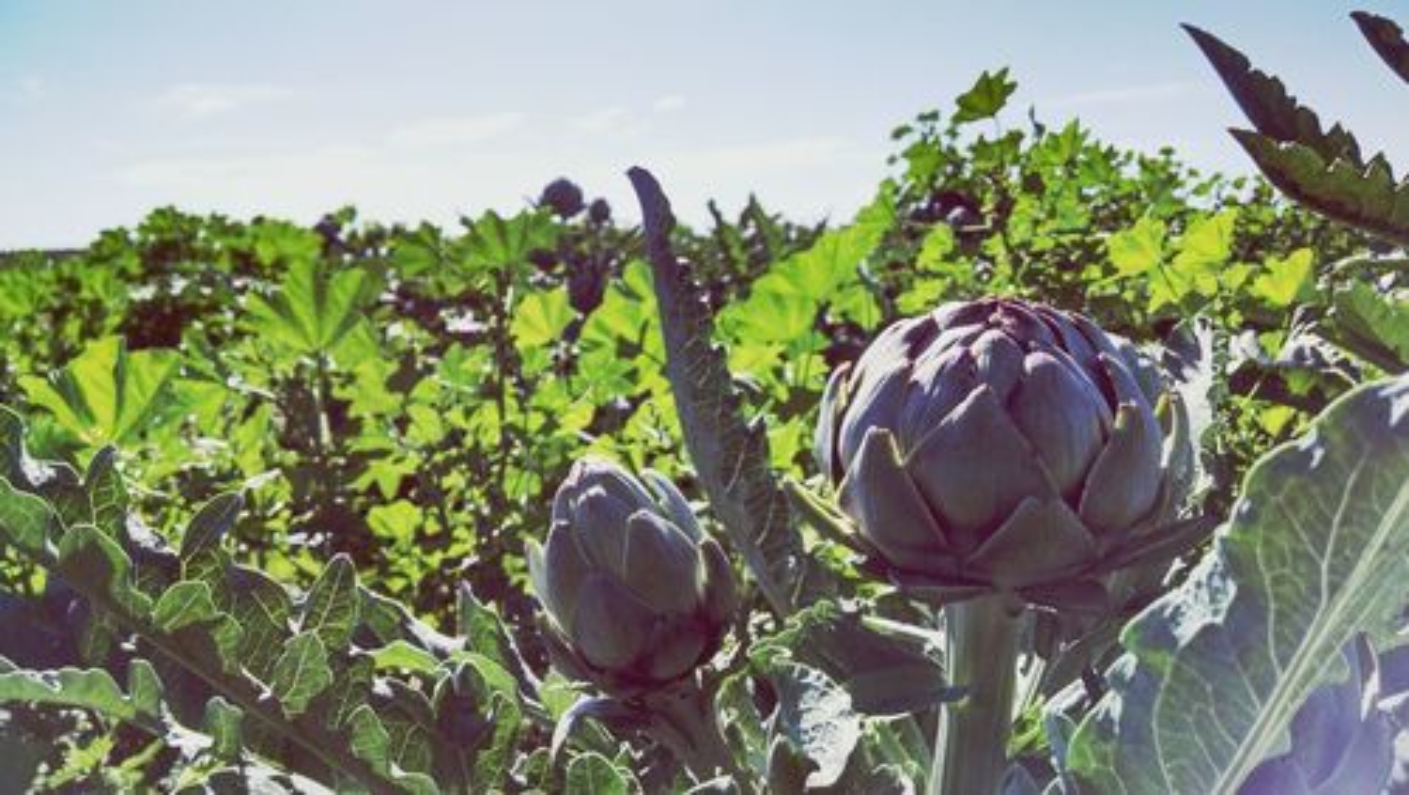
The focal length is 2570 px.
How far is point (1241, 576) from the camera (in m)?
0.611
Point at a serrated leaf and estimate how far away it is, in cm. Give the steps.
Position in the image: (719, 418)
Opposite edges: (635, 170), (787, 610)
Apparent size = √((787 − 635)² + (610 − 170)²) = 466 px
Physical size ≈ 15.2 cm
Depth = focal length × physical size ÷ apparent size = 2570 × 15.2 ÷ 466 = 83.8 cm
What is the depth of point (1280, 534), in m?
0.604
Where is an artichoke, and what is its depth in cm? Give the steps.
Position in the image: (998, 452)
Opposite edges: (821, 421), (1170, 480)
Apparent size = √((1170 − 821)² + (480 − 421)²) = 354 px
Physical size ≈ 9.9 cm
Depth = focal length × physical size ÷ apparent size = 2570 × 9.9 ÷ 354 = 71.9 cm
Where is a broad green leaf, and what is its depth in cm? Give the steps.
Position in the image: (1272, 102)
Opposite edges: (1184, 29), (1362, 164)
Apparent size = √((1362 − 1184)² + (164 − 29)²) = 223 px
Physical size ≈ 6.7 cm
Depth = focal length × physical size ÷ apparent size = 2570 × 6.7 ÷ 223 = 77.2 cm
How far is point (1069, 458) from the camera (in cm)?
71.9
